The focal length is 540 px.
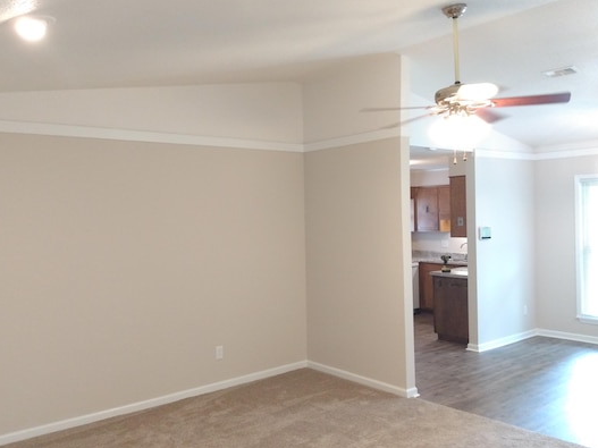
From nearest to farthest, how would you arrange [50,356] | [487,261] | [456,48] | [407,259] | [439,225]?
1. [456,48]
2. [50,356]
3. [407,259]
4. [487,261]
5. [439,225]

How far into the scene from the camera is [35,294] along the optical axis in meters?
3.96

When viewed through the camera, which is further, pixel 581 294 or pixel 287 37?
pixel 581 294

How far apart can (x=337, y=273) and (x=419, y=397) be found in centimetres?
137

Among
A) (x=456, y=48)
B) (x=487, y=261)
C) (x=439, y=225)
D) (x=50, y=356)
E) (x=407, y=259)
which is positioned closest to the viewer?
(x=456, y=48)

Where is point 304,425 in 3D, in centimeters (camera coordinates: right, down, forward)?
(4, 154, 412)

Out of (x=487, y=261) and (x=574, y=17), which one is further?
(x=487, y=261)

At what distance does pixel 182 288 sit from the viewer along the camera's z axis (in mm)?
4766

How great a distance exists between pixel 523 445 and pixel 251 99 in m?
3.73

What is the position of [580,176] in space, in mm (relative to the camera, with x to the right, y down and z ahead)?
(3527, -599, 6811)

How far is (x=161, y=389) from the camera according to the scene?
4.63 meters

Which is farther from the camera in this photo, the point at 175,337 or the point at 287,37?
the point at 175,337

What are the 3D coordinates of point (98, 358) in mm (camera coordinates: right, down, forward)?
(-1607, 1080, 4270)

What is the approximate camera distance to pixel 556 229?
7.04 metres

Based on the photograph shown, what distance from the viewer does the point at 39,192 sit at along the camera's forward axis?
3.99m

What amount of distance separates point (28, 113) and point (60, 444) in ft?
7.92

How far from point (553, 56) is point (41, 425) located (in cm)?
485

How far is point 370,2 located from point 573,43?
1957 millimetres

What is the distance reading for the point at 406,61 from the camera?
4665 millimetres

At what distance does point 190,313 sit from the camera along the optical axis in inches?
189

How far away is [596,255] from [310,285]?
3.77 m

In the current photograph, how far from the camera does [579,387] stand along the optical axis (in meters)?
5.04

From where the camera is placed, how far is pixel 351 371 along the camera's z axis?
5.23m
